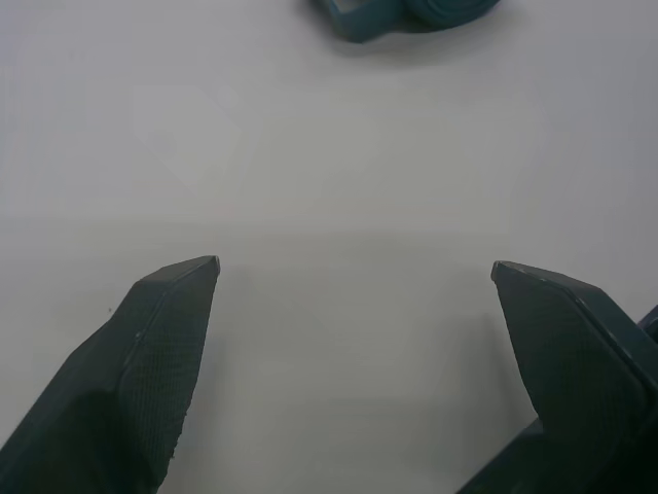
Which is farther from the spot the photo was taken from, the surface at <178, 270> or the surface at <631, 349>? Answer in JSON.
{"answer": "surface at <178, 270>"}
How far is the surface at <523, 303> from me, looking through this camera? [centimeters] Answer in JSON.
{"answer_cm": 8.3}
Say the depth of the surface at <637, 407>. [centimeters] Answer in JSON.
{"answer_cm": 5.5}
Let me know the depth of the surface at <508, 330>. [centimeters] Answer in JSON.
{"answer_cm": 9.0}
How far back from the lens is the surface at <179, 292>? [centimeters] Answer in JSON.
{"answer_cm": 7.6}
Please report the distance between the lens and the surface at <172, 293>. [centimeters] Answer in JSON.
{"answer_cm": 7.3}
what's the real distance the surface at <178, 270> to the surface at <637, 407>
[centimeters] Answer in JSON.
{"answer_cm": 8.2}
